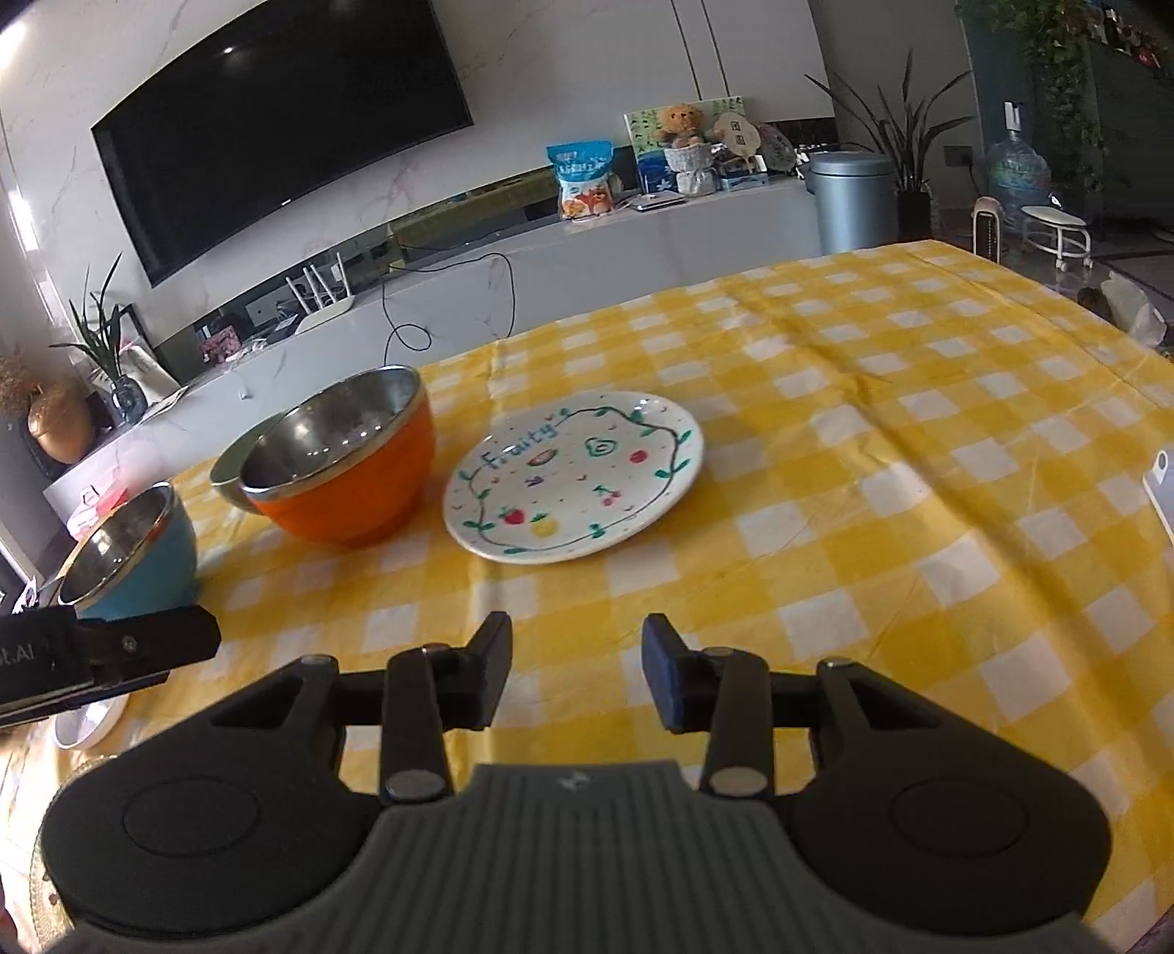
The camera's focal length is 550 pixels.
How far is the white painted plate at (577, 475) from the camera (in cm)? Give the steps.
Actual size ≈ 13.9 cm
Edge pixels: (444, 519), (701, 436)
Apparent size = √((701 - 444)² + (519 - 436)²) = 270 px
Depth = focal length × actual size / apparent size = 550 × 13.9 / 270 = 28.3 cm
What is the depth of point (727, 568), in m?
0.22
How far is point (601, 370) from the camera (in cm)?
39.5
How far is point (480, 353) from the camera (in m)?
0.50
